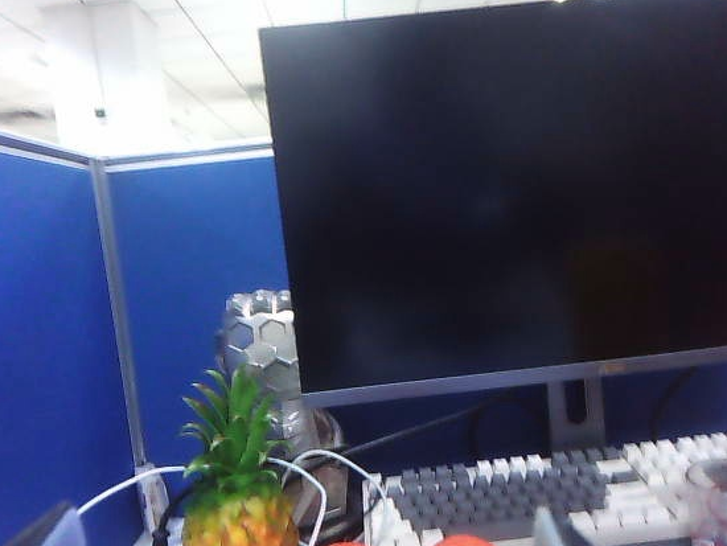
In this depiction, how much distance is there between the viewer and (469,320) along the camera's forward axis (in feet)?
1.952

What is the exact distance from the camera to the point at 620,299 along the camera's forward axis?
0.598 m

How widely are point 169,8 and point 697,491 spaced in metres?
4.242

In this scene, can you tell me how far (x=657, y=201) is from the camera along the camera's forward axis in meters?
0.588

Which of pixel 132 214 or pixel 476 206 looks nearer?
pixel 476 206

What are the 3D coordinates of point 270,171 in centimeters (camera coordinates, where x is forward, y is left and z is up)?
(76.3, 11.9, 13.0)

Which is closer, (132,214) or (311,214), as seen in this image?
(311,214)

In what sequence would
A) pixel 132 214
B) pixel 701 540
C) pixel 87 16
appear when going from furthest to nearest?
pixel 87 16, pixel 132 214, pixel 701 540

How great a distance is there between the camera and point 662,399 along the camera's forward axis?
727 mm

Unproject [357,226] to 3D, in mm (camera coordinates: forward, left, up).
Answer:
(582, 6, 45)

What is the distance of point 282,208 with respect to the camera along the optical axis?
1.895 ft

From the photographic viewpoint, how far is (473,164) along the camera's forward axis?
579 mm

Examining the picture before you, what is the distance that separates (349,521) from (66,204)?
1.518ft

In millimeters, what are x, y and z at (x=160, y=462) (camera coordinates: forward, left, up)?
(775, 261, -243)

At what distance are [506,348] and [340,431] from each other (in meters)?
0.212

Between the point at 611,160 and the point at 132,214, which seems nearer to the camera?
the point at 611,160

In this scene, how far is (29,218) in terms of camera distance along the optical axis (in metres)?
0.589

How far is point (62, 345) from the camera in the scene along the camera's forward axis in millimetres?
619

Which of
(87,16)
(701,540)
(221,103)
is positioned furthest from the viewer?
(221,103)

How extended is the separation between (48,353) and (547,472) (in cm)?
53.4

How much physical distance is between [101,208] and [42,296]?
0.595 ft

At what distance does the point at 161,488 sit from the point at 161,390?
0.121 metres

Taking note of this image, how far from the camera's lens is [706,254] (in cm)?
59.5
